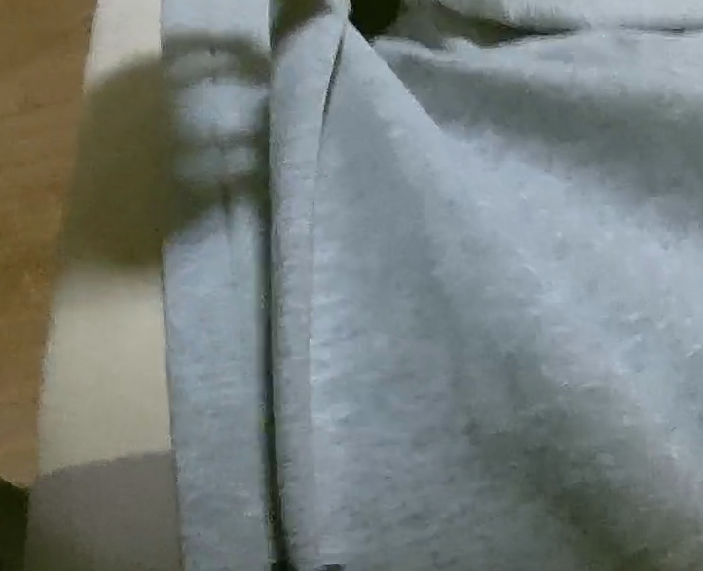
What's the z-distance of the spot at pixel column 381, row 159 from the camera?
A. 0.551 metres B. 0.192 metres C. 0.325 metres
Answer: B
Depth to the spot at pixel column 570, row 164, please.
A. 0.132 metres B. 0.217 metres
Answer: B
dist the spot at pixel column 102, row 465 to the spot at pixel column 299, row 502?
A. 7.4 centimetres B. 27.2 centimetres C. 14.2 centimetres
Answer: A
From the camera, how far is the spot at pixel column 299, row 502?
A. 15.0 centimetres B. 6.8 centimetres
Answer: A
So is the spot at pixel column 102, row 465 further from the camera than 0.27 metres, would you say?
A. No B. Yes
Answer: A
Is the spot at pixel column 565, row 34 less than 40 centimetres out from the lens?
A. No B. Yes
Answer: B
